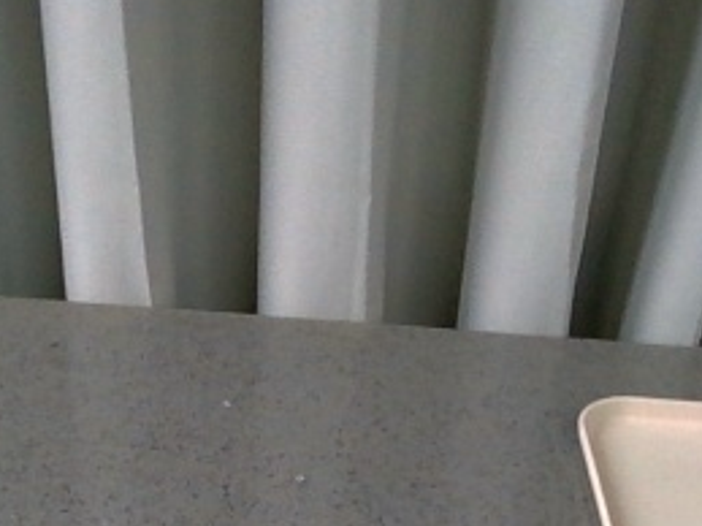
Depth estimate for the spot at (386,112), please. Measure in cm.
65
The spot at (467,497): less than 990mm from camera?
Yes.
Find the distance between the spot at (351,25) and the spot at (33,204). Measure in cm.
25
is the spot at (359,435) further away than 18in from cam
Yes.
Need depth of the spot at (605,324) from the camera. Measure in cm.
74
